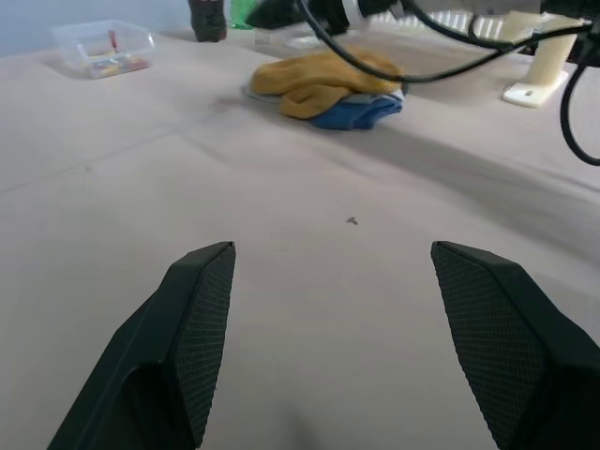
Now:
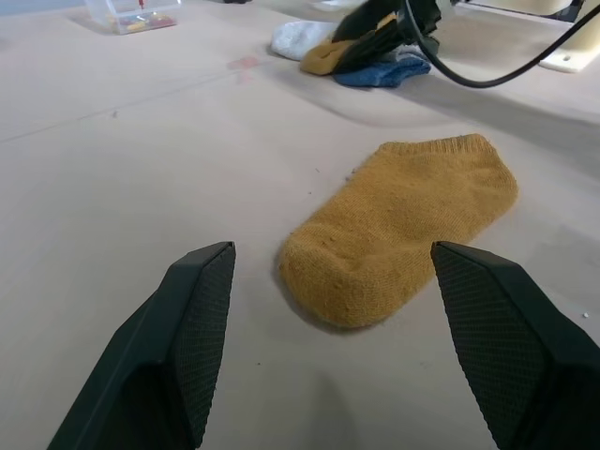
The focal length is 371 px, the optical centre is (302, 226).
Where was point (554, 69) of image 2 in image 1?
[517, 104]
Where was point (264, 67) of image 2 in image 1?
[243, 111]
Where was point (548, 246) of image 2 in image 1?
hidden
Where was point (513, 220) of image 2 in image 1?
hidden
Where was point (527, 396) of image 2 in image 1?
on the gripper
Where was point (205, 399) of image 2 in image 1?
on the gripper
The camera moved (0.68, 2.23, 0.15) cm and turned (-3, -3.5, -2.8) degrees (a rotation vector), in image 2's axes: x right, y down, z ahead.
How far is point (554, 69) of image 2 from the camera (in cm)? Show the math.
In image 1: (517, 104)
Lens distortion: small
Corrected for the turn = (517, 104) rotated by (3, 3.5, 2.8) degrees = (560, 89)
Shift in y = 89 - 69 = 20 px
Pixels from centre = 89 - 226 = -137 px
Depth = (focal length × move down - pixels from centre × move ahead) / shift = (371 × 2.23 - (-137) × 0.15) / 20 = (827.33 - (-20.55)) / 20 = 847.88 / 20 = 42.4 cm
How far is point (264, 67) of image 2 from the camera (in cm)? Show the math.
In image 1: (243, 111)
Lens distortion: small
Corrected for the turn = (243, 111) rotated by (3, 3.5, 2.8) degrees = (271, 88)
Shift in y = 88 - 67 = 21 px
Pixels from centre = 88 - 226 = -138 px
Depth = (focal length × move down - pixels from centre × move ahead) / shift = (371 × 2.23 - (-138) × 0.15) / 21 = (827.33 - (-20.7)) / 21 = 848.03 / 21 = 40.4 cm
